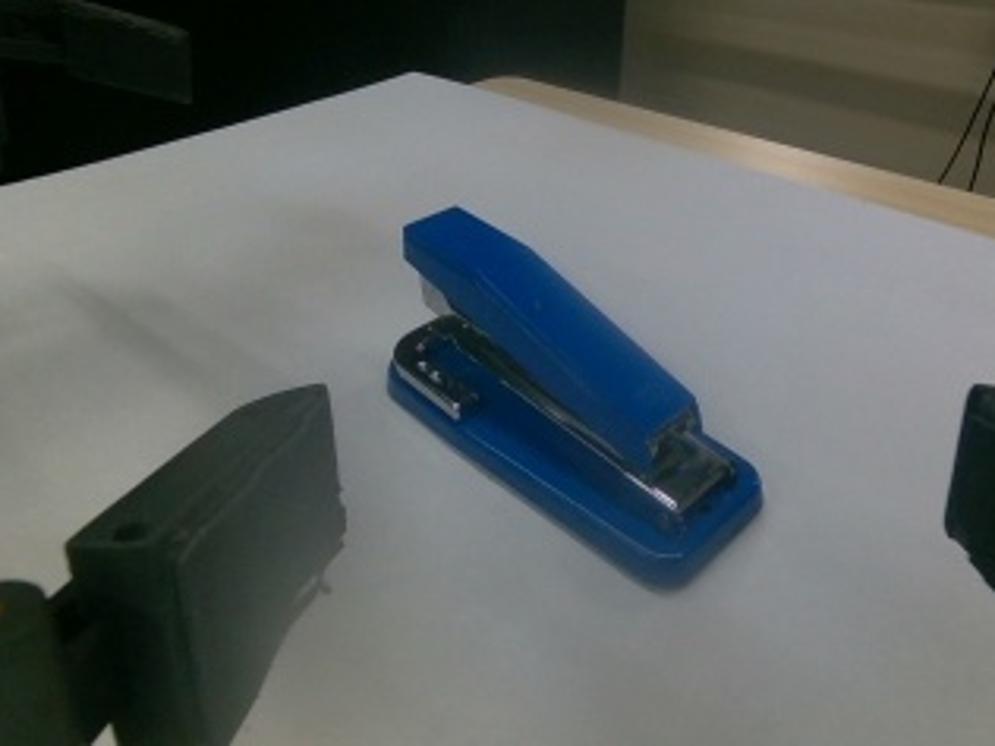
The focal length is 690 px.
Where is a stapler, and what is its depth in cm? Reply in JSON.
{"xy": [521, 376], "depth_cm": 21.4}
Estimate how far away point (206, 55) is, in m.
0.797
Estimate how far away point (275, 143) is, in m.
0.459
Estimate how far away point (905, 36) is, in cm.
123.8
